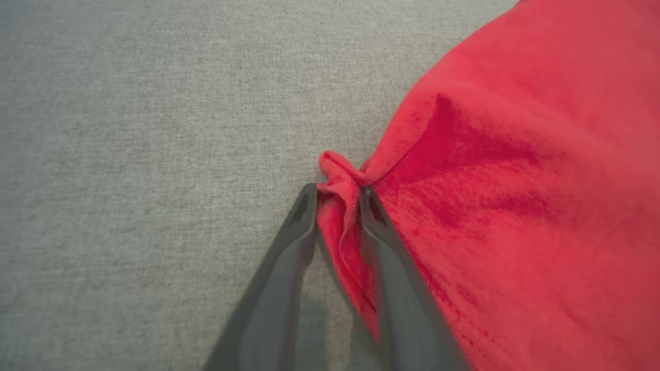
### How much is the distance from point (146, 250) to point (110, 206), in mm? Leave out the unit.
24

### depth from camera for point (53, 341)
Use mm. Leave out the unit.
73

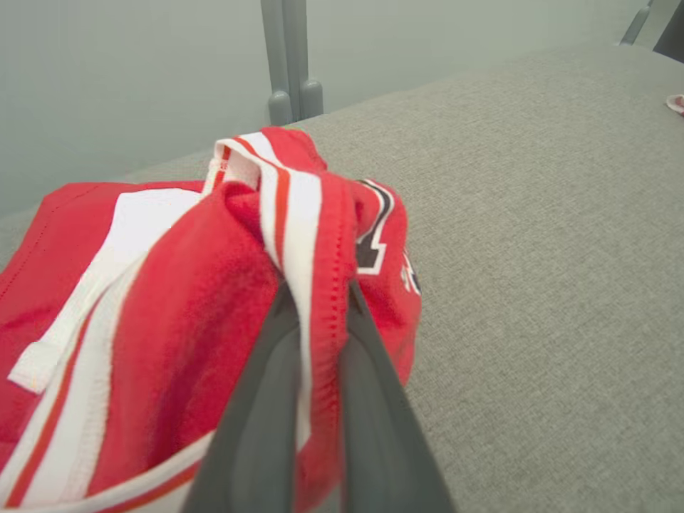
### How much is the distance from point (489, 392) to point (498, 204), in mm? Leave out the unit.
128

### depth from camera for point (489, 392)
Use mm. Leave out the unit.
172

